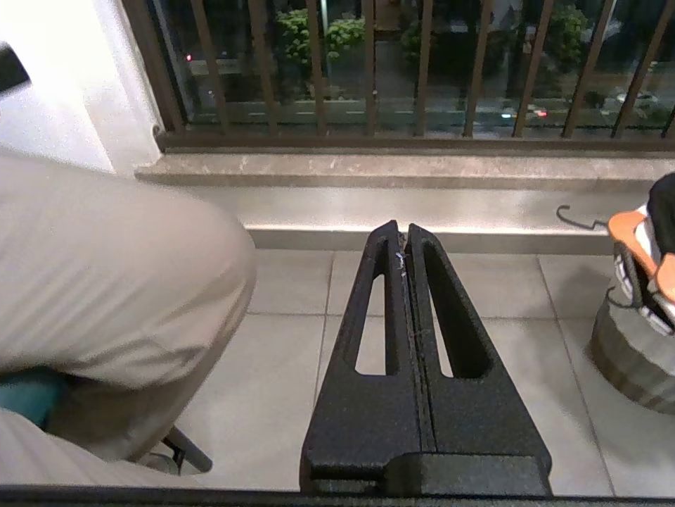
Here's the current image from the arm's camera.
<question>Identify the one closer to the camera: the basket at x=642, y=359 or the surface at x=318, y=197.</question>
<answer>basket at x=642, y=359</answer>
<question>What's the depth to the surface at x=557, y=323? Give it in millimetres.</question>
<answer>1139</answer>
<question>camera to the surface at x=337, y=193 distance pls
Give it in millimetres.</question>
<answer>1257</answer>
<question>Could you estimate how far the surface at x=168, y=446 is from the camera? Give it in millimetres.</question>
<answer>892</answer>
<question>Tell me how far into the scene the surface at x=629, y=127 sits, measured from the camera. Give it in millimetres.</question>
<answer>1160</answer>
